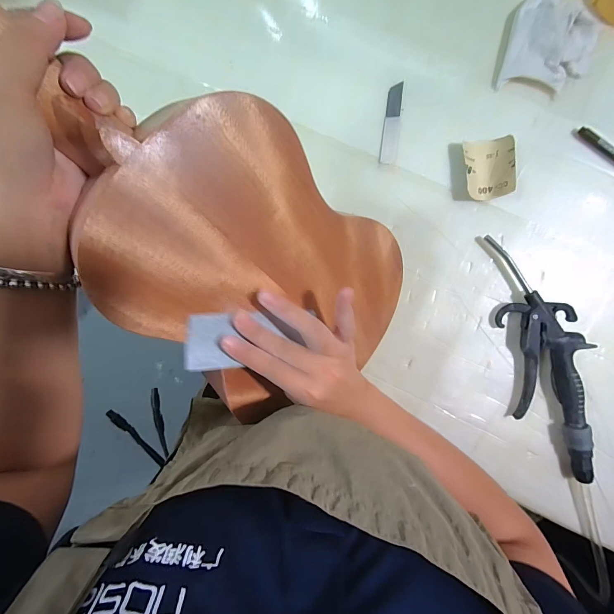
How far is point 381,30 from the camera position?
417mm

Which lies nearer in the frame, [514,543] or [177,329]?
[177,329]

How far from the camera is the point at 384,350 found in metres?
0.435

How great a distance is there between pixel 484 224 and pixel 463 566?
37.2 centimetres

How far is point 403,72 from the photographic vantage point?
418mm

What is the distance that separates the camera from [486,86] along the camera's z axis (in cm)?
41.1

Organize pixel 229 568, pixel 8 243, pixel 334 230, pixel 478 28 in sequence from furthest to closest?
1. pixel 478 28
2. pixel 334 230
3. pixel 8 243
4. pixel 229 568

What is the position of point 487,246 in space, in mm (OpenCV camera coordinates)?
(228, -76, 414)

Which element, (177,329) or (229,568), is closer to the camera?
(229,568)

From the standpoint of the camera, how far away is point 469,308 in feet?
1.387

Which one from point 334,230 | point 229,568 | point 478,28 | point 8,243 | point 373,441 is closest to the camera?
point 229,568

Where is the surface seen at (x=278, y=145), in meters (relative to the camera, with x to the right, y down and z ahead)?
(-0.020, -0.113, 0.229)

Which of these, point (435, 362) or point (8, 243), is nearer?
point (8, 243)

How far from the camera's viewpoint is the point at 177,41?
0.443 meters

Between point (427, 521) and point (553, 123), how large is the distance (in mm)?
474

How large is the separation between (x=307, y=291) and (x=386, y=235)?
107mm

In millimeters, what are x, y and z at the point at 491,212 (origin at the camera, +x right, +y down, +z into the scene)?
(234, -120, 414)

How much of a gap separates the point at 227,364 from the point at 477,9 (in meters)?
0.524

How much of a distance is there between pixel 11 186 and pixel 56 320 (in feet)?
0.300

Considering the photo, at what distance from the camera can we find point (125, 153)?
18.0cm

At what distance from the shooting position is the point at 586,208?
1.329 ft

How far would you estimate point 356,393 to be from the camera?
28.7cm

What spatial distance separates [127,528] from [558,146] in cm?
55.3
